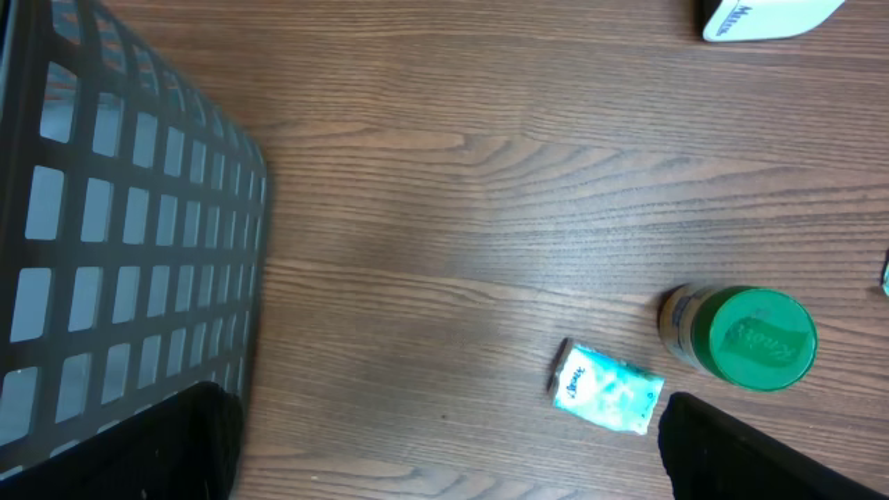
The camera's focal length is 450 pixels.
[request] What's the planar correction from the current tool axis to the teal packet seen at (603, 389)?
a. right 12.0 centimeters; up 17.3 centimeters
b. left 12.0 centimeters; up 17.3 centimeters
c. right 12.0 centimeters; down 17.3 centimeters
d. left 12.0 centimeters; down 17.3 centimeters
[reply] c
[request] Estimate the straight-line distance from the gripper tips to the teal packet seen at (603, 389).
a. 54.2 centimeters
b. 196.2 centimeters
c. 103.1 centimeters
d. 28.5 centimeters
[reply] d
